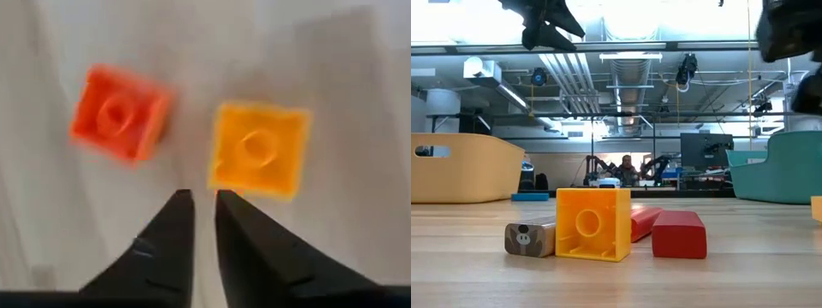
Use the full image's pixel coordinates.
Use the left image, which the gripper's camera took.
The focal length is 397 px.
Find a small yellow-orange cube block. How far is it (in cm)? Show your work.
Pixel: (258, 146)
Edges: (214, 142), (304, 156)
Span in pixels = √((304 - 214)² + (156 - 142)²) = 91 px
Actual span ≈ 3.3 cm
Depth = focal length × actual span / span in pixels = 397 × 3.3 / 91 = 14.4 cm
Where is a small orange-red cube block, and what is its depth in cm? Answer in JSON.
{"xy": [120, 113], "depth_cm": 15.6}
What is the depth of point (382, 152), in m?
0.157
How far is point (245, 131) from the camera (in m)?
0.148
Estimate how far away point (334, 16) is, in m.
0.155
